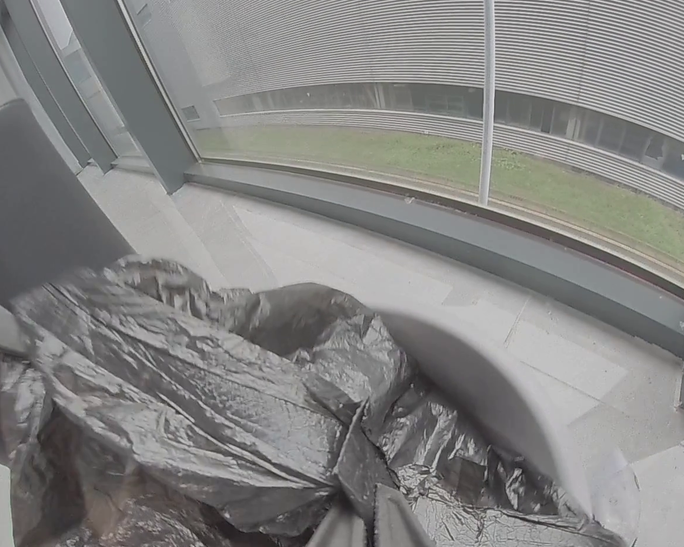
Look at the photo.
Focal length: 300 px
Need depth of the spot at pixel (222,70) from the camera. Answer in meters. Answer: 0.659 metres
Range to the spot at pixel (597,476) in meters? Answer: 0.183 metres
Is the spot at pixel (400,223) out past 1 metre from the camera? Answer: no
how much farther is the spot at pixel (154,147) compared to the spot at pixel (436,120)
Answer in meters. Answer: 0.523 metres
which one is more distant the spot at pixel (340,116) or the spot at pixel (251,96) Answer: the spot at pixel (251,96)
